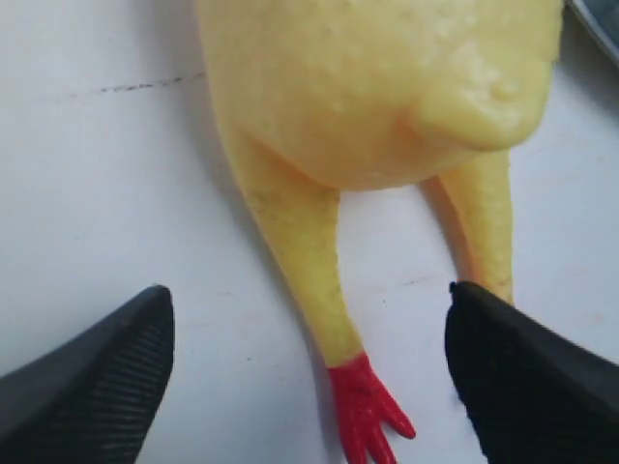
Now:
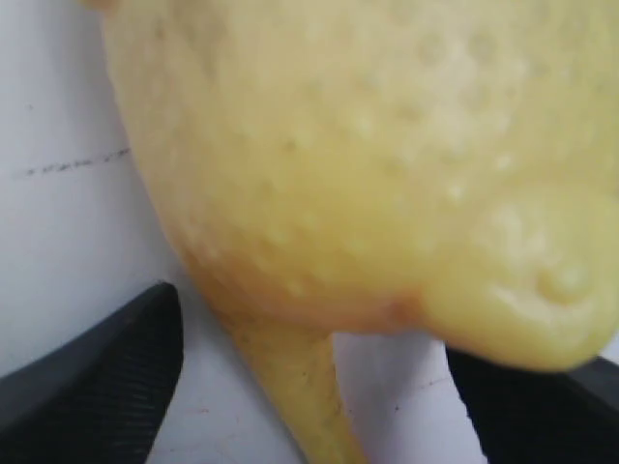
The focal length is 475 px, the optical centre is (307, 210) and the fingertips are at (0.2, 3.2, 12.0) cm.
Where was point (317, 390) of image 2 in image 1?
[324, 266]
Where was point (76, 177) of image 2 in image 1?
[144, 96]
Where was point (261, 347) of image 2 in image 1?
[284, 224]
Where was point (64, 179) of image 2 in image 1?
[133, 98]
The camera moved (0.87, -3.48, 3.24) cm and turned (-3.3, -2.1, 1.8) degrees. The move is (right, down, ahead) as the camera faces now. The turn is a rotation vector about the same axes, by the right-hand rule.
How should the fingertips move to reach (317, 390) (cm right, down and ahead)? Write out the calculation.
Same point in image 1: (324, 266)
Lens distortion: small
Corrected for the turn = (324, 266) rotated by (3.3, 2.1, -1.8) degrees = (343, 238)
Shift in y = 238 - 390 = -152 px
Pixels from centre = 238 - 210 = 28 px
Depth = (focal length × move down - pixels from centre × move ahead) / shift = (475 × (-3.48) - 28 × 3.24) / (-152) = (-1653 - 90.72) / (-152) = -1743.72 / (-152) = 11.5 cm
Right of the camera = (x - centre x) × depth / focal length = (317 - 307) × 11.5 / 475 = 0.2 cm
Down from the camera = (y - centre y) × depth / focal length = (390 - 210) × 11.5 / 475 = 4.4 cm
Offset = (right, down, depth) - fingertips = (0.2, 4.4, 11.5) - (0.2, 3.2, 12.0) = (0.0, 1.2, -0.5) cm
Between the fingers? yes
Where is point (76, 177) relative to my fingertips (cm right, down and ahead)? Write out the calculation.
Same point in image 1: (144, 96)
Lens distortion: small
Corrected for the turn = (144, 96) rotated by (3.3, 2.1, -1.8) degrees = (157, 73)
Shift in y = 73 - 177 = -104 px
Pixels from centre = 73 - 210 = -137 px
Depth = (focal length × move down - pixels from centre × move ahead) / shift = (475 × (-3.48) - (-137) × 3.24) / (-104) = (-1653 - (-443.88)) / (-104) = -1209.12 / (-104) = 11.6 cm
Right of the camera = (x - centre x) × depth / focal length = (76 - 307) × 11.6 / 475 = -5.6 cm
Down from the camera = (y - centre y) × depth / focal length = (177 - 210) × 11.6 / 475 = -0.8 cm
Offset = (right, down, depth) - fingertips = (-5.6, -0.8, 11.6) - (0.2, 3.2, 12.0) = (-5.8, -4.0, -0.4) cm
Between the fingers? no
